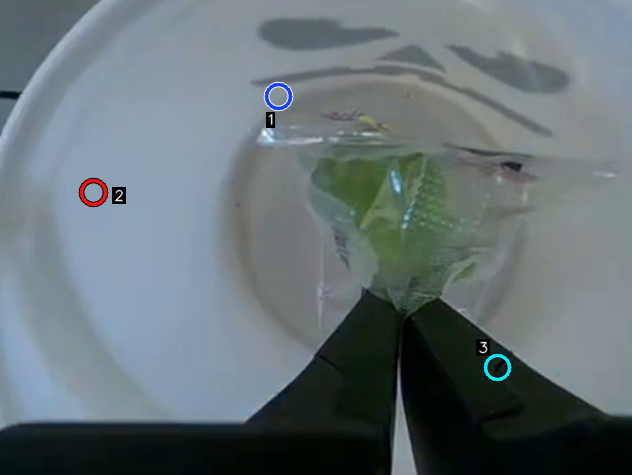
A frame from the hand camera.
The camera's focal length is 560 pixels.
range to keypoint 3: 7.0 cm
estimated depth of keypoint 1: 18.4 cm
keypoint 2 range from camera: 13.2 cm
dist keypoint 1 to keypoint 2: 7.5 cm
